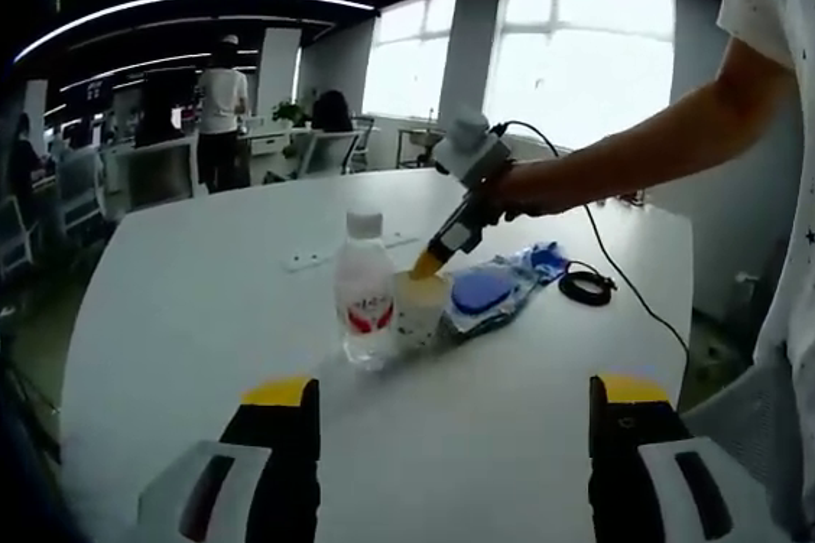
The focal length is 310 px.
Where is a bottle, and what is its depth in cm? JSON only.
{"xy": [364, 289], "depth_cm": 26.1}
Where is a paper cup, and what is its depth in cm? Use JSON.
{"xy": [422, 299], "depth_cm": 32.2}
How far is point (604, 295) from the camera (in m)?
0.515
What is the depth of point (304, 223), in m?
0.644
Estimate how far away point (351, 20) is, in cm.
405.5
